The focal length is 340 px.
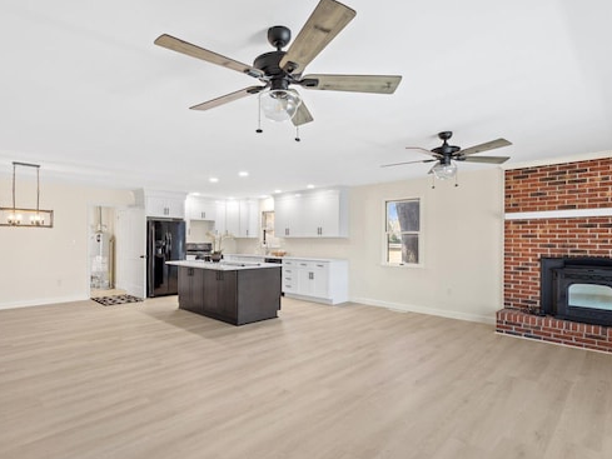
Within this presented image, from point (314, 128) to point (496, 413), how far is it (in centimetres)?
297

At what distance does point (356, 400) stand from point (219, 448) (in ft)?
4.04

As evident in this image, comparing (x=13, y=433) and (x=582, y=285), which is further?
(x=582, y=285)

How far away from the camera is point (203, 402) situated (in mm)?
2742

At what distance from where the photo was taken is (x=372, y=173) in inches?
241

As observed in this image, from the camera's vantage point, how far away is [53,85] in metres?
2.46

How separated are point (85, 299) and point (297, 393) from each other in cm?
621

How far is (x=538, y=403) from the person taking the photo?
3021 mm

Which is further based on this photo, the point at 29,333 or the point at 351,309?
the point at 351,309

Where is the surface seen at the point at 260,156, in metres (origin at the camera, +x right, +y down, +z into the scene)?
(-0.65, -1.01, 4.75)

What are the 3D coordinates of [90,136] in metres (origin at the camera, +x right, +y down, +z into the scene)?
(-2.46, -1.05, 3.69)

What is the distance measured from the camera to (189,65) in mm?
2229

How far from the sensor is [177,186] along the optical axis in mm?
7368

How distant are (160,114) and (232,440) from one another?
2.78 m

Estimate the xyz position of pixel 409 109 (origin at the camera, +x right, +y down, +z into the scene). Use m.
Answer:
(0.89, -1.05, 3.13)

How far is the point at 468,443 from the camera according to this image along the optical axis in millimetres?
2374

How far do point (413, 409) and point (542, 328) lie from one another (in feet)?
10.1

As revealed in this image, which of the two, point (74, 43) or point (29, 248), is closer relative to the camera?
point (74, 43)

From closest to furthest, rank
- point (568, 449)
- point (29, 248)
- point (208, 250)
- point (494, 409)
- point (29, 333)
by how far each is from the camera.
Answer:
point (568, 449)
point (494, 409)
point (29, 333)
point (29, 248)
point (208, 250)

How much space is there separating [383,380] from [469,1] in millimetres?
3007

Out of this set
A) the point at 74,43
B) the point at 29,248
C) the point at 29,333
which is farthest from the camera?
the point at 29,248

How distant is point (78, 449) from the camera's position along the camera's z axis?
204 cm

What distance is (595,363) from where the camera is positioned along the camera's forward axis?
4100 mm
